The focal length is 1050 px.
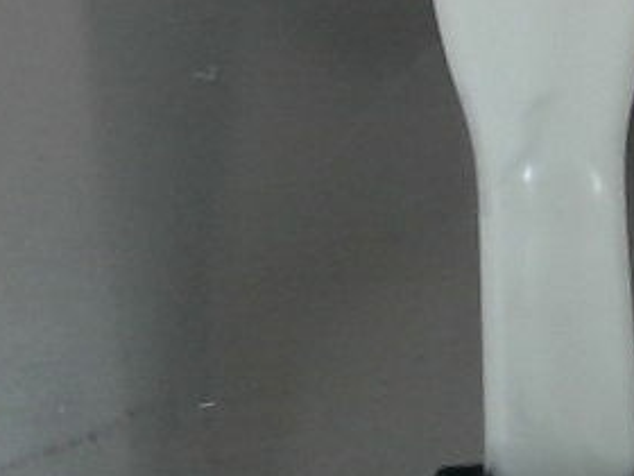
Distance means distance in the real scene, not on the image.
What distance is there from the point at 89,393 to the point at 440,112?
103 mm

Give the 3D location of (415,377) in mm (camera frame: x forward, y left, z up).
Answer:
(246, -23, -32)

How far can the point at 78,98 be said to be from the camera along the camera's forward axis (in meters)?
0.253

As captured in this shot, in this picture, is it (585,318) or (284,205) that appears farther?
(284,205)

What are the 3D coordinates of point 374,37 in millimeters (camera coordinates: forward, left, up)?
(245, -13, 47)

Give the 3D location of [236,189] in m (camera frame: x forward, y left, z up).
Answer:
(0.250, 0.018, 0.011)

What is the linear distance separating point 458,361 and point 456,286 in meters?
0.017

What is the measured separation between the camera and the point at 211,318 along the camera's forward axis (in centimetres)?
25.1

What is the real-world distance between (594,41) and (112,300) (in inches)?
5.51

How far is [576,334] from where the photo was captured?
152 mm

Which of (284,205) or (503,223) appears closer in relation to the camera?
(503,223)

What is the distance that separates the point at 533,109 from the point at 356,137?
0.309 feet

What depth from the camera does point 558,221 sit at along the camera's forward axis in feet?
0.502

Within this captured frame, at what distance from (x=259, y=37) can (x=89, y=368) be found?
0.085 meters

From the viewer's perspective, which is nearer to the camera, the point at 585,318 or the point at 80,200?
the point at 585,318

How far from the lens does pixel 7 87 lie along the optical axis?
0.254 metres

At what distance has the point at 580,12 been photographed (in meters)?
0.154

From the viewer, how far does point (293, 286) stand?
0.816ft

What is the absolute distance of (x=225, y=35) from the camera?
0.817 feet

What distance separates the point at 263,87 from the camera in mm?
248

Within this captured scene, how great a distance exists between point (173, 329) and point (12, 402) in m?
0.039
